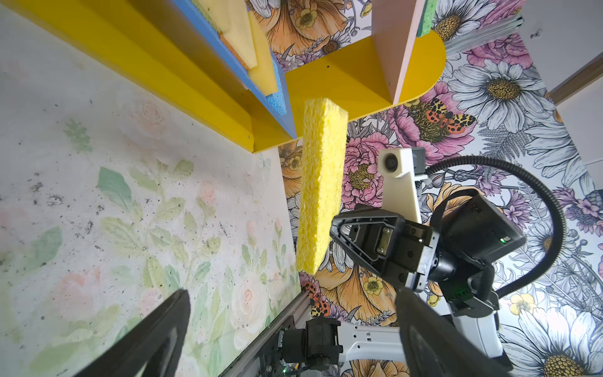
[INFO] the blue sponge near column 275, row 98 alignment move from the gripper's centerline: Left by 32 mm, then up by 37 mm
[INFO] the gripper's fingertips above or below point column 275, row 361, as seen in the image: Above
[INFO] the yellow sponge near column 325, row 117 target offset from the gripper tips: Right by 23 mm, then up by 60 mm, then forward by 83 mm
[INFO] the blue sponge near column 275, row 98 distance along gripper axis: 384 mm
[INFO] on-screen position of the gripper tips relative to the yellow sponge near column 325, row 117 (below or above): Below
